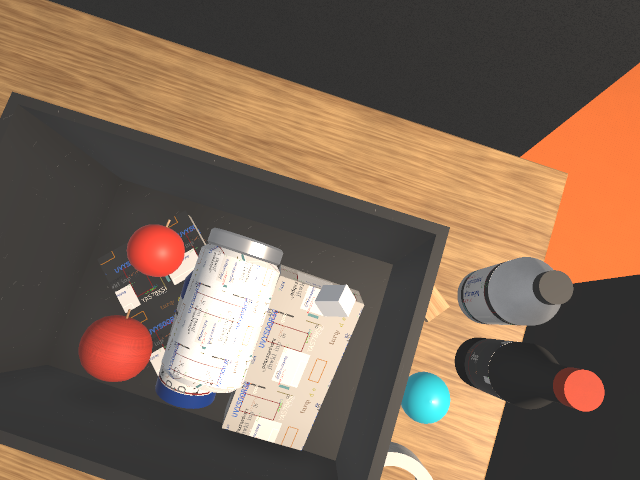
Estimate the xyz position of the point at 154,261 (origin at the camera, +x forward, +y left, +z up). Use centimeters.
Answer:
(51.1, 17.6, -2.3)

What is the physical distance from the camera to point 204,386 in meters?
0.395

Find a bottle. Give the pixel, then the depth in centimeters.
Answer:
[526,375], 41.4 centimeters

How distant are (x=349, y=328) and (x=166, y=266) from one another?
0.683 feet

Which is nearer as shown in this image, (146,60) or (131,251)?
(131,251)

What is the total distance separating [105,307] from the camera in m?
0.587

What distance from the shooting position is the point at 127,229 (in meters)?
0.603

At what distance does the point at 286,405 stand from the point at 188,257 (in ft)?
0.673

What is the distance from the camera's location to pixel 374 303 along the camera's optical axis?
591 mm

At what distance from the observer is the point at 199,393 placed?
490mm

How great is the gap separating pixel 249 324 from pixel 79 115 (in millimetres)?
225

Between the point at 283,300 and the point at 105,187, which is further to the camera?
the point at 105,187

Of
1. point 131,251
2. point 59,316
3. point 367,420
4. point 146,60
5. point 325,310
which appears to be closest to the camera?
point 367,420

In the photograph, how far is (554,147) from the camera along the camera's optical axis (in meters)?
1.479

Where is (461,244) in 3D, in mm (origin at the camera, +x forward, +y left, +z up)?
(607, -179, -6)

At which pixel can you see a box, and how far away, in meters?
(290, 363), 0.501 meters

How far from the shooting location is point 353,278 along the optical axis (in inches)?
23.45

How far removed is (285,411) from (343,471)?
3.35 inches

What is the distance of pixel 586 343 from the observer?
1053 millimetres
